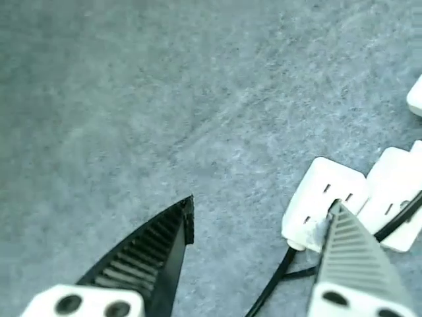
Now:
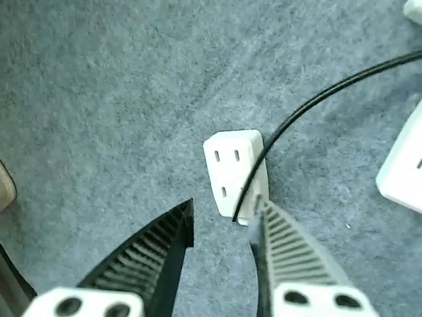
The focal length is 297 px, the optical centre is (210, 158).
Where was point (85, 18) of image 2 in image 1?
[47, 44]
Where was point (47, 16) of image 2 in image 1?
out of view
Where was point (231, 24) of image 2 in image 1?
[224, 75]
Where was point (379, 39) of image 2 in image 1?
[353, 104]
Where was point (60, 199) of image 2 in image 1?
out of view
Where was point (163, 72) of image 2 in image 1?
[144, 112]
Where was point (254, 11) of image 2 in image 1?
[247, 67]
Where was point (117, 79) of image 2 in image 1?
[86, 113]
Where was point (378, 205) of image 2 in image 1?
hidden
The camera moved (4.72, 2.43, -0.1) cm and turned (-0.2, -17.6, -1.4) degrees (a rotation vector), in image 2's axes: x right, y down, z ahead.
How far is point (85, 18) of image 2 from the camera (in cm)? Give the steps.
Same point in image 1: (47, 44)
Lens distortion: small
Without the rotation = (47, 44) rotated by (0.2, 17.6, 1.4) degrees = (154, 52)
Shift in x = 154 − 85 = 69 px
Pixels from centre = 154 − 210 = -56 px
Depth = (focal length × move right − pixels from centre × move ahead) / shift = (297 × 4.72 − (-56) × (-0.1)) / 69 = (1401.84 − 5.6) / 69 = 1396.24 / 69 = 20.2 cm
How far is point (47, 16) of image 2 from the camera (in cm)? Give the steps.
Same point in image 1: out of view, so can't triangulate
Depth by eye ≈ 22.1 cm
